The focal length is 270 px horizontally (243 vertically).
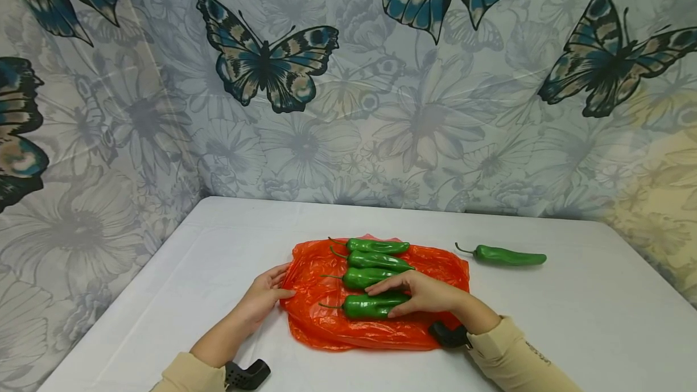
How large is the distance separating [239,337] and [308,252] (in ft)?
0.636

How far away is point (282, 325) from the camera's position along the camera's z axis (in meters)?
0.430

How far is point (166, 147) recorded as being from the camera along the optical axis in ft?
1.888

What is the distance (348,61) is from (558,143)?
0.468m

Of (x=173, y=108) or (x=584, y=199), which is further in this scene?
(x=584, y=199)

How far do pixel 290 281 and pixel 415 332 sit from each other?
22.5 cm

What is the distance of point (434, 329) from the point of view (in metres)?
0.416

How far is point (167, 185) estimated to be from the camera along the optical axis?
581 millimetres

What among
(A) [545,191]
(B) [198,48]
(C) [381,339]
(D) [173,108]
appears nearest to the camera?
(C) [381,339]

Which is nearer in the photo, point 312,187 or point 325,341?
point 325,341

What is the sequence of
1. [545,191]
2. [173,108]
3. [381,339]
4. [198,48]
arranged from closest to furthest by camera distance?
[381,339] < [198,48] < [173,108] < [545,191]

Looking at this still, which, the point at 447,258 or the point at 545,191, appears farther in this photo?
the point at 545,191

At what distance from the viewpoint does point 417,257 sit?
1.752 feet

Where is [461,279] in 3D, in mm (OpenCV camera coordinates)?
(200, 164, 480)

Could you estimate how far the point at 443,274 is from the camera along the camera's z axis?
498mm

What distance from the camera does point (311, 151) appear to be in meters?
0.595

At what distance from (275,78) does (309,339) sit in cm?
49.5

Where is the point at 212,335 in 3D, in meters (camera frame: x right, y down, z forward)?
(-0.183, 0.207, 0.352)

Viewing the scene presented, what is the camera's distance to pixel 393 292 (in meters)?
0.444

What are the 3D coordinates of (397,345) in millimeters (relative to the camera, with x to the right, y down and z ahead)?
(71, 241, 393)

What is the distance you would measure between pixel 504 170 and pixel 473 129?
184mm

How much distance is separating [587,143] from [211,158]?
80.6cm

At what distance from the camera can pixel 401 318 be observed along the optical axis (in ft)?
1.464
